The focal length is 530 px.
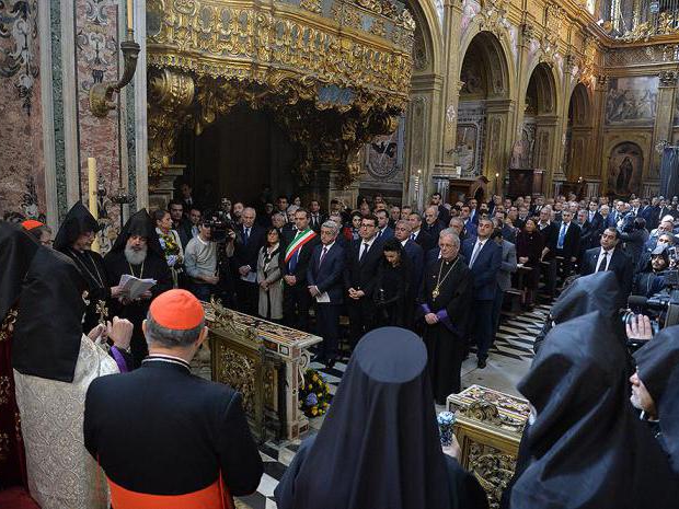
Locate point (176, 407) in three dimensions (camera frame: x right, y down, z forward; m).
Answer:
(-0.59, 0.56, 1.94)

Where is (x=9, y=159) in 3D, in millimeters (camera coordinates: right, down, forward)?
(-3155, -911, 5118)

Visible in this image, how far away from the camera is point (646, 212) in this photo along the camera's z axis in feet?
54.5

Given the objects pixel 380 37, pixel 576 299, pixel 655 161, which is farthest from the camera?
pixel 655 161

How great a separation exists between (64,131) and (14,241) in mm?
2971

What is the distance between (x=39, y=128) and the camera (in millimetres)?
5104

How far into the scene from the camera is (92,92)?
534cm

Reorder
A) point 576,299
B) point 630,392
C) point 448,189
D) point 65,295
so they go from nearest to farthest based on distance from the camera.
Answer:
point 630,392, point 65,295, point 576,299, point 448,189

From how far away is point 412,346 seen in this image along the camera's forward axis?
154 cm

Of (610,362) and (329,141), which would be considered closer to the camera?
(610,362)

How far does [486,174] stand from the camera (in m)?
18.8

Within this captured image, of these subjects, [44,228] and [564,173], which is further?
[564,173]

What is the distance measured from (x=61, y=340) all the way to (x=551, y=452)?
2.08 m

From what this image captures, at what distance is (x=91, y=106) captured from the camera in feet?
17.6

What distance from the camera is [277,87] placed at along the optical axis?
7575 mm

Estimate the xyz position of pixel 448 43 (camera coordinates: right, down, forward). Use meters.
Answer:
(3.02, -5.84, 14.54)

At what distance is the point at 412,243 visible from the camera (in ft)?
22.7

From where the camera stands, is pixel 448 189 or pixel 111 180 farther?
pixel 448 189

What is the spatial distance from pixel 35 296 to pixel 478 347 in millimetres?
5665

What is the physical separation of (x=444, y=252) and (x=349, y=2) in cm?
489

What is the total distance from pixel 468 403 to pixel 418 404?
74.2 inches

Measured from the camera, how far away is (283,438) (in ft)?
15.6

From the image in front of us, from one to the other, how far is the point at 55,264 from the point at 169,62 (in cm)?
471
